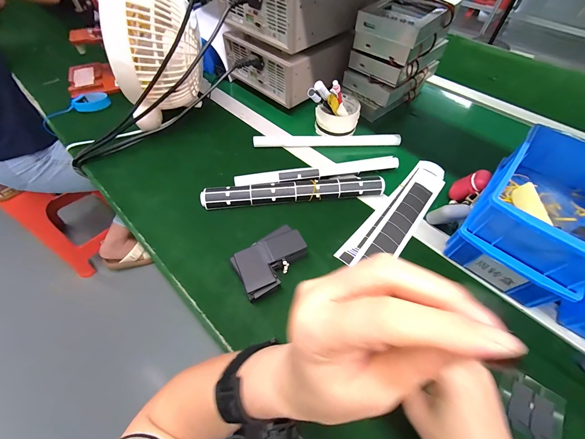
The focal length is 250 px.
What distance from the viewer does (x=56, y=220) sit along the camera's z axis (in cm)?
123.5

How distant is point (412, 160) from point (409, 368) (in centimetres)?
47.0

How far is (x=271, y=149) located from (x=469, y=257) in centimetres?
37.7

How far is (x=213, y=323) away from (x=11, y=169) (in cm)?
83.4

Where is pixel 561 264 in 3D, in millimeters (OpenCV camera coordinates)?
(287, 48, 271)

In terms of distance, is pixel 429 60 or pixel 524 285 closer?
pixel 524 285

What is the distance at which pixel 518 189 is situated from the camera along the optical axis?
1.110 ft

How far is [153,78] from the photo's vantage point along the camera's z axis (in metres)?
0.437

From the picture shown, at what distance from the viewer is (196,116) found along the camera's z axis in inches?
22.03

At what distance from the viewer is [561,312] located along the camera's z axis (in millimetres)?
330

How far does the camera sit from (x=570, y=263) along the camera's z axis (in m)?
0.264

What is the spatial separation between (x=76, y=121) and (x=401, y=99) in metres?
0.730

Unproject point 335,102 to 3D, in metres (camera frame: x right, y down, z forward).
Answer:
(0.078, -0.212, 0.461)

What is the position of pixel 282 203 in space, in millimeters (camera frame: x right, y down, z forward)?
(-17, -27, 416)

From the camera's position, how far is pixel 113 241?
41.35 inches

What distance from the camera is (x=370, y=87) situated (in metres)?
0.552

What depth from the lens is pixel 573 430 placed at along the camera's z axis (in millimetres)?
269

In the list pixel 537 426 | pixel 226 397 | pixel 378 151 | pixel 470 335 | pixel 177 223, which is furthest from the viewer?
pixel 378 151

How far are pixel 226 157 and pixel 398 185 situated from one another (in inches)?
12.67

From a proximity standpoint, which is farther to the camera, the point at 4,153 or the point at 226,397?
the point at 4,153

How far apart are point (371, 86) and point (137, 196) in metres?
0.512

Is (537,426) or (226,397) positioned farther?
(537,426)

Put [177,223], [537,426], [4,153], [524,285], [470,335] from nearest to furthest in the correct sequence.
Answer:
1. [470,335]
2. [537,426]
3. [524,285]
4. [177,223]
5. [4,153]
